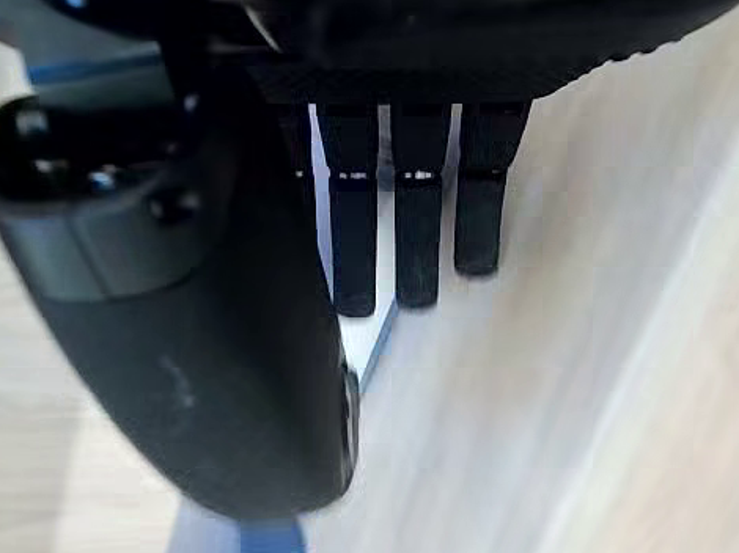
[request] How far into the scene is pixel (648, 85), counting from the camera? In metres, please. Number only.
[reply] 0.125
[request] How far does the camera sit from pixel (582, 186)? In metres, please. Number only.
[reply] 0.140
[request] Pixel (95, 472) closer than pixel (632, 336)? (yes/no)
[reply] No.
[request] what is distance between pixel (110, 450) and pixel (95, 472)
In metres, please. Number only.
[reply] 0.025
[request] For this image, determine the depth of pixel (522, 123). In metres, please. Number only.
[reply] 0.114
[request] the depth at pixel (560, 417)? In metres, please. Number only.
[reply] 0.149
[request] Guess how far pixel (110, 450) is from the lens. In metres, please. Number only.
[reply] 0.434
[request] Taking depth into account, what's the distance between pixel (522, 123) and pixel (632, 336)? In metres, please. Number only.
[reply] 0.070
